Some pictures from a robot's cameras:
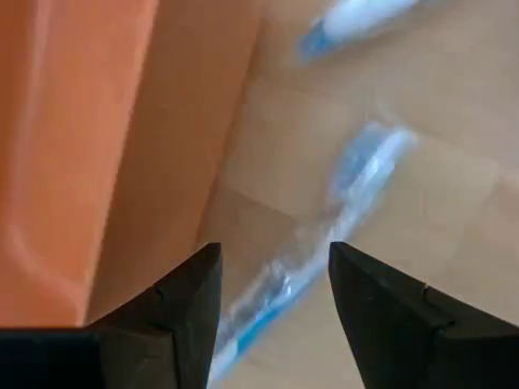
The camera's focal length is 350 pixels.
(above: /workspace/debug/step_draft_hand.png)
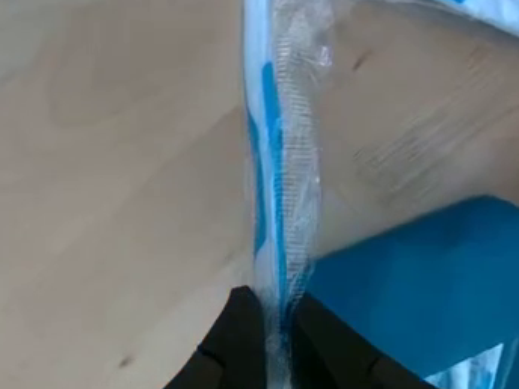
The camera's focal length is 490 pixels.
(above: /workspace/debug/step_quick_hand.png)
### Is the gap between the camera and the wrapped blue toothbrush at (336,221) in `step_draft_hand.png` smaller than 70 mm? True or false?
false

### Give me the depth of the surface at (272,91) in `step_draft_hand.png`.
About 137 mm.

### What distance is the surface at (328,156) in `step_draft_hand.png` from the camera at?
I'd estimate 134 mm.

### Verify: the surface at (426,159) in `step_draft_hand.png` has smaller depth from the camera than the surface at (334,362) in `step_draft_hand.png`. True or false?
true

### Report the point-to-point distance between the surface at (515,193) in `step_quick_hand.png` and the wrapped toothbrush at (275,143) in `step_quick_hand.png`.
It comes to 166 mm.

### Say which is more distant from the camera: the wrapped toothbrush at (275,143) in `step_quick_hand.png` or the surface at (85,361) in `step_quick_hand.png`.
The surface at (85,361) in `step_quick_hand.png` is further away.

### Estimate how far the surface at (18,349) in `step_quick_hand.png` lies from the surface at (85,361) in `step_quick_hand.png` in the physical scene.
roughly 26 mm

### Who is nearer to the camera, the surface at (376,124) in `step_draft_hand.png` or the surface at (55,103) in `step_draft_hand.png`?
I'd say the surface at (376,124) in `step_draft_hand.png`.

